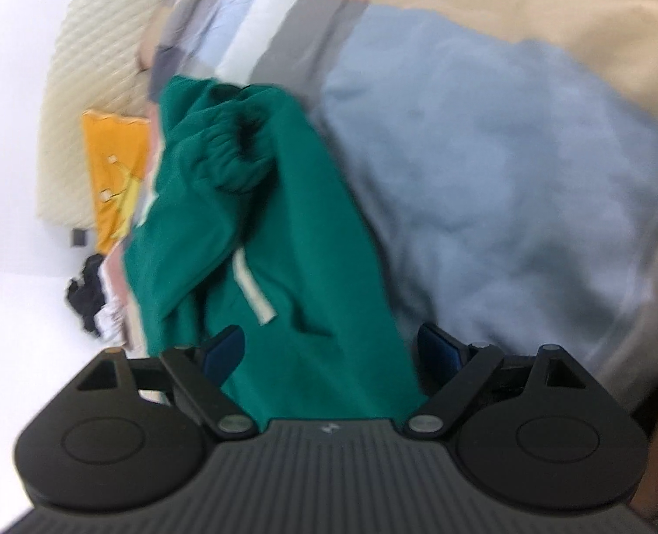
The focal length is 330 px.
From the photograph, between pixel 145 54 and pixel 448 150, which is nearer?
pixel 448 150

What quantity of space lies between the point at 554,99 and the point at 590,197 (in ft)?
0.135

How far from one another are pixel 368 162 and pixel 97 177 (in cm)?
119.5

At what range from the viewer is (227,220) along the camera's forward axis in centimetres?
24.8

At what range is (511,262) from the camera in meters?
0.116

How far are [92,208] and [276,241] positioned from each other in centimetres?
134.3

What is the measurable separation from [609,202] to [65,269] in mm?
2042

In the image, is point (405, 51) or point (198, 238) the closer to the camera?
point (405, 51)

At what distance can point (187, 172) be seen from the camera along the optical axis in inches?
9.56

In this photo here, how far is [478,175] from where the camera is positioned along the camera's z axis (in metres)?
0.126

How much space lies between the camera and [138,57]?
77.5cm

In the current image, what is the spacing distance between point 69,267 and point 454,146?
6.427ft

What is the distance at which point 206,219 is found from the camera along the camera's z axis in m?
0.267

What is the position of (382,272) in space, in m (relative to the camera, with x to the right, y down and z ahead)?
(0.028, 0.003, 0.171)

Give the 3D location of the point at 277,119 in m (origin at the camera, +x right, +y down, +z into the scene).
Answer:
(-0.038, -0.108, 0.220)

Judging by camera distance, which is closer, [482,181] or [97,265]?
[482,181]

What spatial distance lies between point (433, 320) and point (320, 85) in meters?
0.192

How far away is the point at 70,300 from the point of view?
4.127ft

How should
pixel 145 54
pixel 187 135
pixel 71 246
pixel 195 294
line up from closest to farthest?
pixel 187 135
pixel 195 294
pixel 145 54
pixel 71 246

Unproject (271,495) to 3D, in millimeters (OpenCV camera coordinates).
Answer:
(-9, 36, 41)

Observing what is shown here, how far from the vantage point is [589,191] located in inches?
3.38

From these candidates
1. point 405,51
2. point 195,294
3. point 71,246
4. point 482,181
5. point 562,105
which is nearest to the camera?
point 562,105

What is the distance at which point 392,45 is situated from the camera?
6.55 inches
